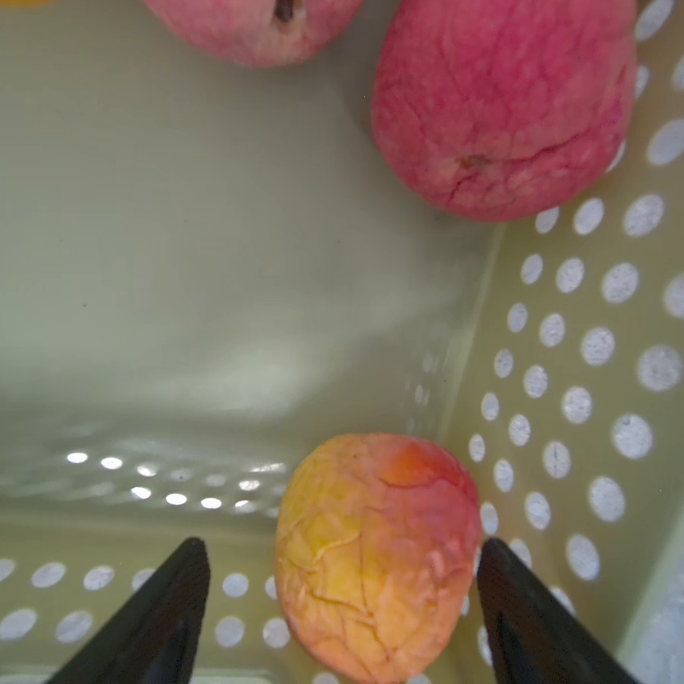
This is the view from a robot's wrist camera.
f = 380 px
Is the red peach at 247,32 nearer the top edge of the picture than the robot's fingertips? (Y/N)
Y.
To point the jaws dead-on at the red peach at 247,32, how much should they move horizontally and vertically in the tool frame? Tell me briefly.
Adjust 23 mm to the left and 107 mm up.
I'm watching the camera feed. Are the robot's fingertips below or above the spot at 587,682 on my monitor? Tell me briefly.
The robot's fingertips appear above the spot at 587,682 in the photo.
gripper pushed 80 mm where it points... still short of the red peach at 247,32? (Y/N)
N
